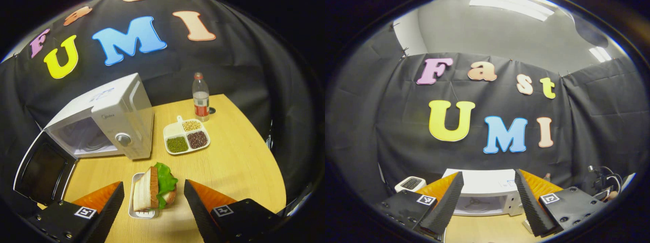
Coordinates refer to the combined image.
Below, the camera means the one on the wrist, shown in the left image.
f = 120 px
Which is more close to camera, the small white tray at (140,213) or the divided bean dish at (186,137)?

Looks like the small white tray.

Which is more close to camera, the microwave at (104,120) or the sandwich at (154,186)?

Looks like the sandwich.

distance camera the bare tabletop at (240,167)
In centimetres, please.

Close to 25.5 cm.

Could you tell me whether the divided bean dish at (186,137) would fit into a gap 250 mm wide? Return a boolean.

True

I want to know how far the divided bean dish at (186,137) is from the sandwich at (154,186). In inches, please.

roughly 9.3 in

